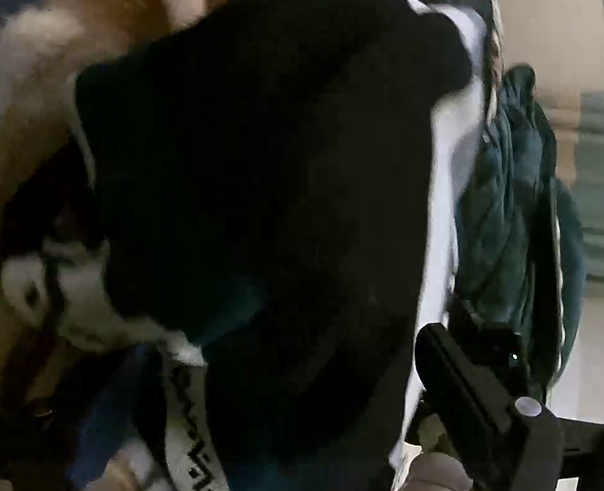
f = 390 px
> What's the distance from my viewpoint to the point at 543,160? Use millimetres.
771
> What's the distance from my viewpoint to the point at 592,368? Use millimetres.
1151
> What's the distance from my viewpoint to the point at 589,33? Use millimetres.
1013
> What's the distance from my viewpoint to the point at 165,5? Use millimetres.
75
